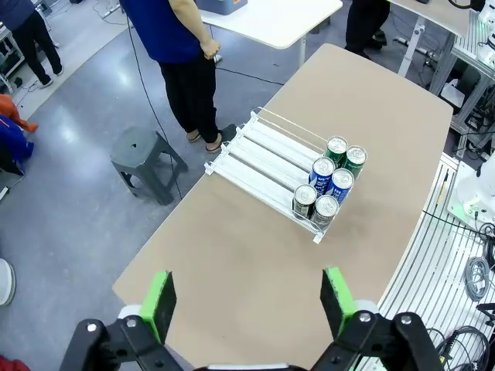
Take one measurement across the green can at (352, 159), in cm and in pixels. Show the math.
Real span ≈ 4.7 cm
Edges: (345, 156), (363, 165)
Span in the image = sqrt((363 - 345)^2 + (165 - 156)^2) = 20 px
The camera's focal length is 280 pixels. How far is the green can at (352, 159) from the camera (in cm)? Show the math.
Depth = focal length * real span / span in the image = 280 * 4.7 / 20 = 65.8 cm
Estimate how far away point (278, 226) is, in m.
0.72
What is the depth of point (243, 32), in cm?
111.6
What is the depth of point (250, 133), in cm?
84.6
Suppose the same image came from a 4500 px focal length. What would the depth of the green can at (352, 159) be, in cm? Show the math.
Depth = focal length * real span / span in the image = 4500 * 4.7 / 20 = 1057.5 cm
